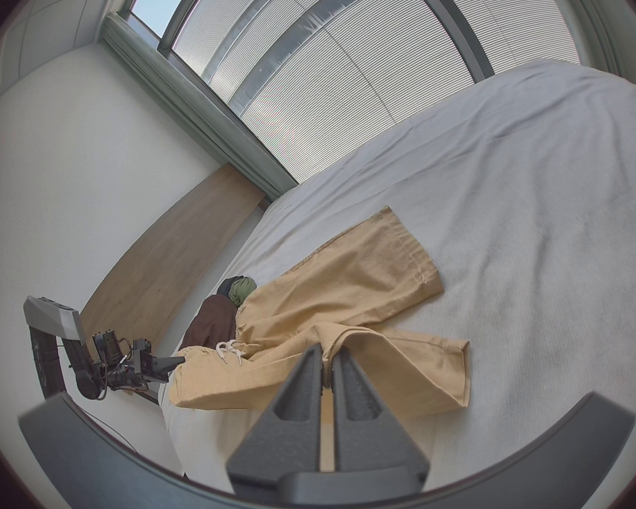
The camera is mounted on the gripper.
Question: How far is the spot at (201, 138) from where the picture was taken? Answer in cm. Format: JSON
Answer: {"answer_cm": 115.6}

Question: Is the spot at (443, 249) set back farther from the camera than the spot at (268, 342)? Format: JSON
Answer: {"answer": false}

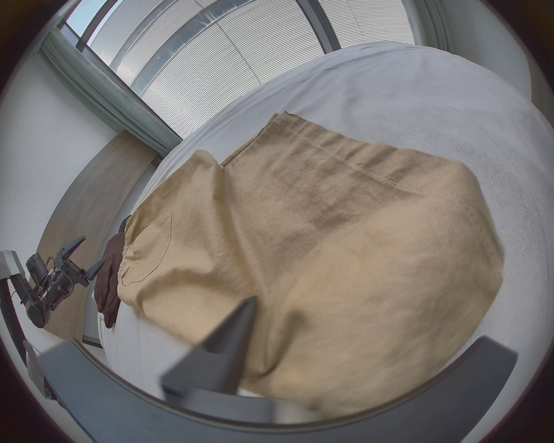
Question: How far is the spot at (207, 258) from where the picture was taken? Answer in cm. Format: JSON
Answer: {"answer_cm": 11.1}

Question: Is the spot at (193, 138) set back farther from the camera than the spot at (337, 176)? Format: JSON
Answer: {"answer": true}

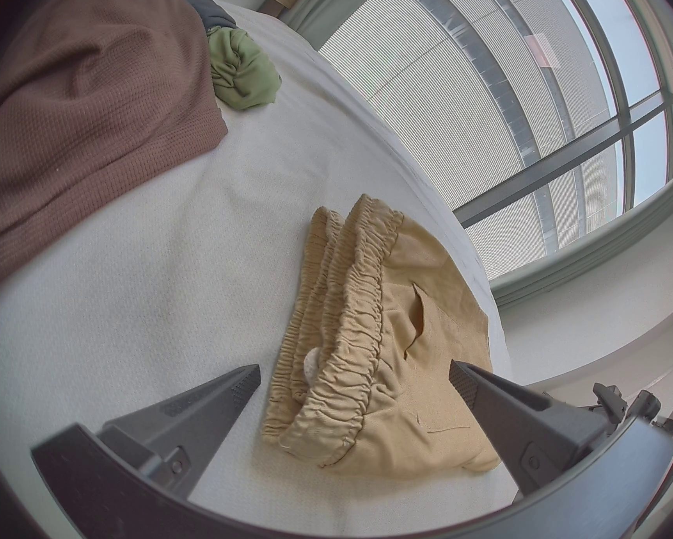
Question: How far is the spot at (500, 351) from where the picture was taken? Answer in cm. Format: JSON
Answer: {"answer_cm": 58.5}

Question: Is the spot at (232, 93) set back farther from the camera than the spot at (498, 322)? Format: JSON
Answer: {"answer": false}

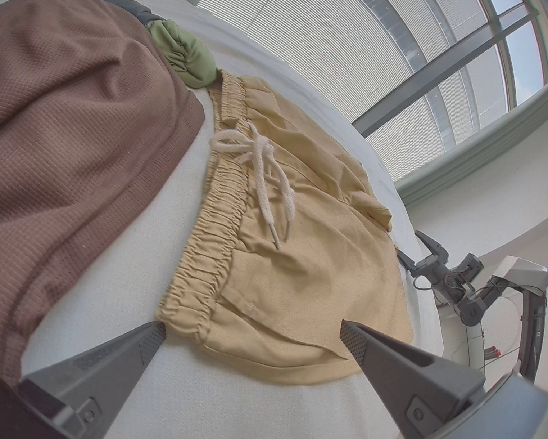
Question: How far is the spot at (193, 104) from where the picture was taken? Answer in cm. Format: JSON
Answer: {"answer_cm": 16.5}

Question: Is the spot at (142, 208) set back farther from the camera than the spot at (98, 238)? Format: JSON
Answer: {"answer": true}

